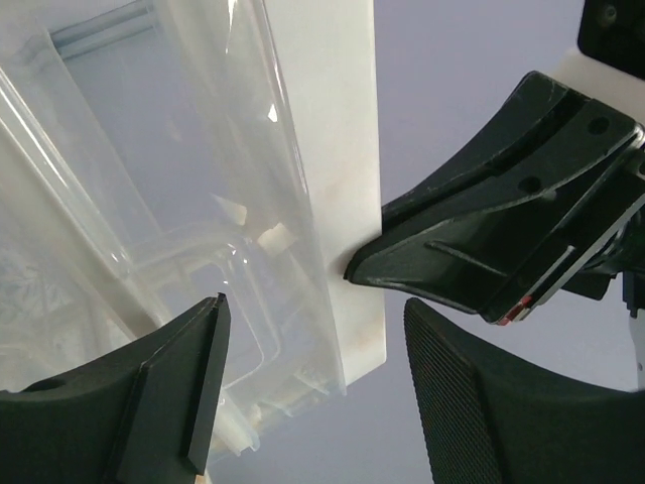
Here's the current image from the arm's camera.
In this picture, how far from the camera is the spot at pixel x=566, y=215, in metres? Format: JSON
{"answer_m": 0.177}
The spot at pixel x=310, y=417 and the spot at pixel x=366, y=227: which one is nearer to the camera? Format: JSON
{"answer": "spot at pixel x=366, y=227"}
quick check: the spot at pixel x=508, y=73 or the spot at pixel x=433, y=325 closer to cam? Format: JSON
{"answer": "spot at pixel x=433, y=325"}
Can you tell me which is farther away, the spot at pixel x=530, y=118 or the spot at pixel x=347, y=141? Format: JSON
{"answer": "spot at pixel x=530, y=118"}
